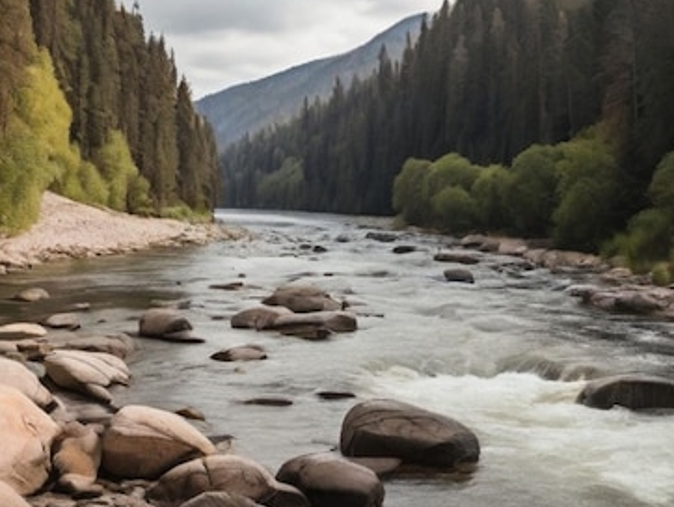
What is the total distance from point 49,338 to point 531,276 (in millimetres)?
27240

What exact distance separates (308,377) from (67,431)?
7259 mm

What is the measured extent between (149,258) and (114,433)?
38.8 m

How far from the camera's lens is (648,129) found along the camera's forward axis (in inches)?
2298

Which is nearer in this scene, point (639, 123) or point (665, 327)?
point (665, 327)

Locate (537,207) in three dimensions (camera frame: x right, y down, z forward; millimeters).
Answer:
(14156, -3280, 67023)

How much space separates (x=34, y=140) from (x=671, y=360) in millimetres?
43029

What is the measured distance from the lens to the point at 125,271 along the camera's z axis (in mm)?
40335

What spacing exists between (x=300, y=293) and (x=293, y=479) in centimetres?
1761

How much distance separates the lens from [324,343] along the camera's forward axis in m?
22.6

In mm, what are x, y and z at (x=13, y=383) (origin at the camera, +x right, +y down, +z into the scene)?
(-4724, 1892, 13471)

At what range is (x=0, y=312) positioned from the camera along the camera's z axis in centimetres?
2453

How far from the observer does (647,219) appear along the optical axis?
4698cm

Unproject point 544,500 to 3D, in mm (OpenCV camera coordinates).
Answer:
(2475, 2948, 11519)

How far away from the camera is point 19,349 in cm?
1893

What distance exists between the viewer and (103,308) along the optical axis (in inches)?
1063

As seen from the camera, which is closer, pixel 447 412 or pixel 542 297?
pixel 447 412

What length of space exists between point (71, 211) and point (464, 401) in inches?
1987

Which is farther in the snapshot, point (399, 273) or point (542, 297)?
point (399, 273)

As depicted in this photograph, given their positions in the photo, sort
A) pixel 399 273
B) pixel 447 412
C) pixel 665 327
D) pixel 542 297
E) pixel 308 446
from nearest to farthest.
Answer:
pixel 308 446, pixel 447 412, pixel 665 327, pixel 542 297, pixel 399 273

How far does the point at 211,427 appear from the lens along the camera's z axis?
14199mm

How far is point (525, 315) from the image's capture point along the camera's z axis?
2831 cm

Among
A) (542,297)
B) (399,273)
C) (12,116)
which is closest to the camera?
(542,297)
